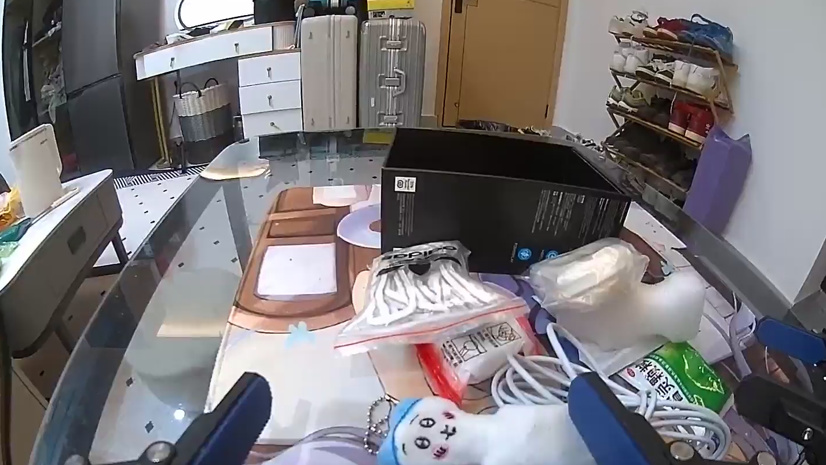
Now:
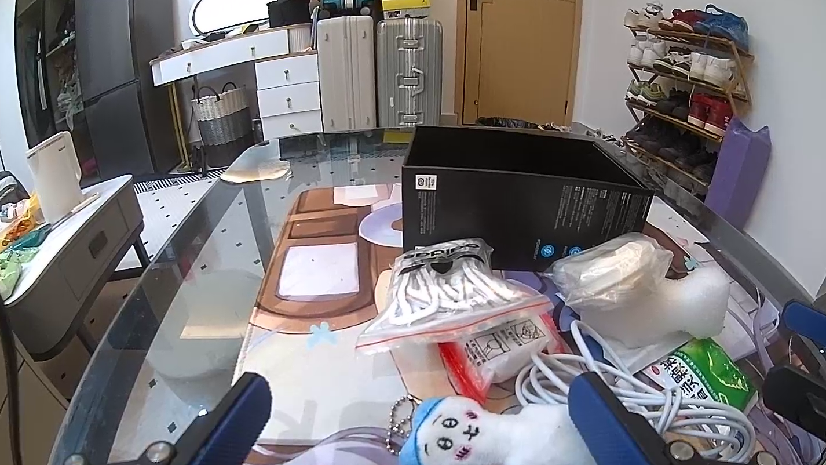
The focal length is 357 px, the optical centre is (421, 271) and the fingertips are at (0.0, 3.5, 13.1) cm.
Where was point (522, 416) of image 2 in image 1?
[498, 416]
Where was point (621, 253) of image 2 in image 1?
[597, 257]
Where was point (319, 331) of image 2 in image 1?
[297, 331]
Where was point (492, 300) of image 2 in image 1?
[469, 301]
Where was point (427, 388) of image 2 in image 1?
[404, 388]
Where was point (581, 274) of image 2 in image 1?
[558, 277]
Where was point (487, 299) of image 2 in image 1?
[464, 301]
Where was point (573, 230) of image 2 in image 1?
[550, 234]
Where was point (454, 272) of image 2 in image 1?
[432, 274]
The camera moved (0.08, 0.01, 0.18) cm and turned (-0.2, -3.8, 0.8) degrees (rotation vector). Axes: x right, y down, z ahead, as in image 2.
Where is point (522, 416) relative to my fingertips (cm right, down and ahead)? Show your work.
Same point in image 1: (498, 416)
Lens distortion: small
Without the rotation = (498, 416) rotated by (0.2, 3.8, -0.8) degrees = (525, 416)
Shift in x = 525 - 522 = 3 px, too small to triangulate
Estimated depth ≈ 12.2 cm
Right of the camera ≈ 3.8 cm
Down from the camera ≈ 5.4 cm
Offset = (right, down, depth) - fingertips = (3.8, 5.4, 12.2) - (0.0, 3.5, 13.1) = (3.8, 1.9, -0.9) cm
Would the fingertips close on that exact spot? maybe
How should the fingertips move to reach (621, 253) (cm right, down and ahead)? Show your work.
Same point in image 1: (597, 257)
Lens distortion: too large to triangulate
Estimated depth ≈ 15.3 cm
Right of the camera ≈ 9.7 cm
Down from the camera ≈ -0.9 cm
Offset = (right, down, depth) - fingertips = (9.7, -0.9, 15.3) - (0.0, 3.5, 13.1) = (9.7, -4.4, 2.2) cm
Would the fingertips close on that exact spot? no
